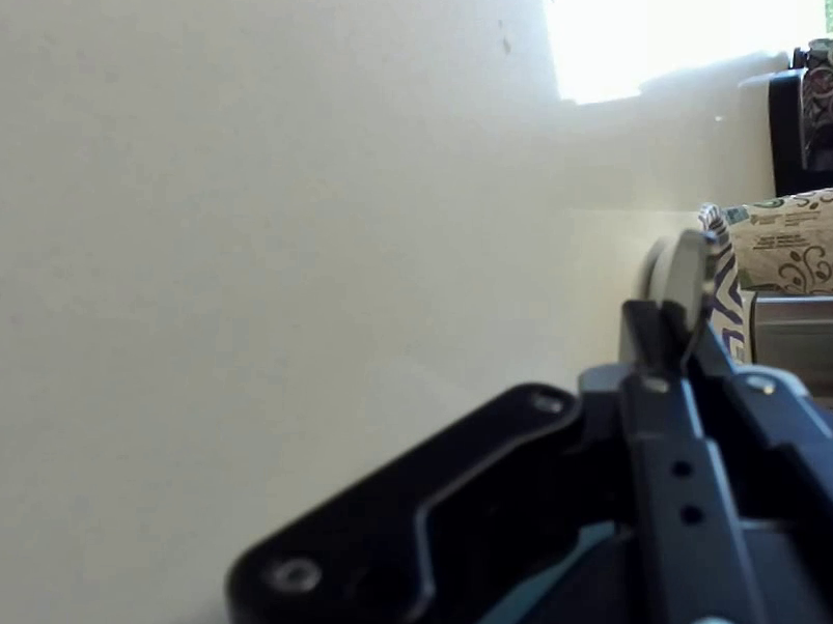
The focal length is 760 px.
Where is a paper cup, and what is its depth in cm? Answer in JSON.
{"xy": [798, 233], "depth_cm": 53.0}
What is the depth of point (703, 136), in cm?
61.3
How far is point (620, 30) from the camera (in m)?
0.425
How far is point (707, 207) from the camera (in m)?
0.592
